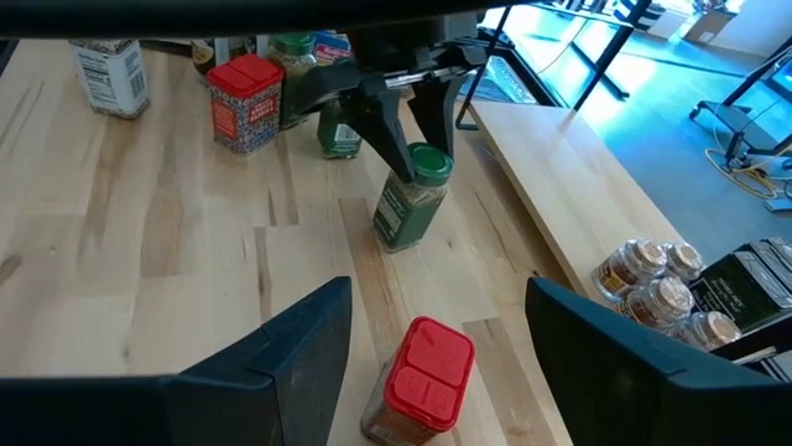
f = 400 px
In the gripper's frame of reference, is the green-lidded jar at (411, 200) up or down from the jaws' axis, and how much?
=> 47 millimeters down.
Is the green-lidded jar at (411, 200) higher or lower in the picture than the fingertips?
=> Higher.
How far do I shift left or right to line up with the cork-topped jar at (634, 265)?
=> 196 millimeters to the right.
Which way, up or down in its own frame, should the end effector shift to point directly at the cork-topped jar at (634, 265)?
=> Down.
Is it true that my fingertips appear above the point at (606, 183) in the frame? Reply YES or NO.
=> NO.
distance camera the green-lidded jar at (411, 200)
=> 350 millimeters.
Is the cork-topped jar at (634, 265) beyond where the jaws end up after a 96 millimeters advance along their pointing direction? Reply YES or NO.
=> YES.
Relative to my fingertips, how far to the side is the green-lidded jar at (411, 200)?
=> 5 millimeters to the left.
